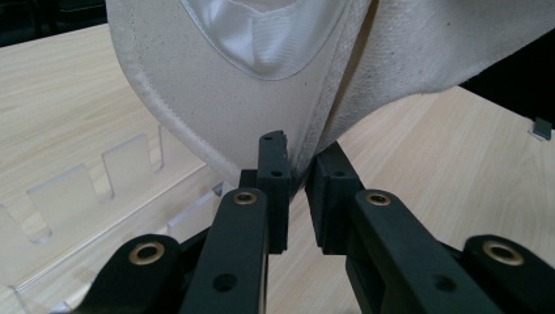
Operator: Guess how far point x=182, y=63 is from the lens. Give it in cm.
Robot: about 14 cm
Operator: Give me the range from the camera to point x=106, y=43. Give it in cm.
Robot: about 36 cm
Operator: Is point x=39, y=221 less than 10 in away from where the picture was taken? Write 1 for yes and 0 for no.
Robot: 1
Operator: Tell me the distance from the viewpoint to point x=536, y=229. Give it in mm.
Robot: about 267 mm
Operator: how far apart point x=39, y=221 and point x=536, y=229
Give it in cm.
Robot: about 39 cm
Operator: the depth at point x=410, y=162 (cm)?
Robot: about 30 cm
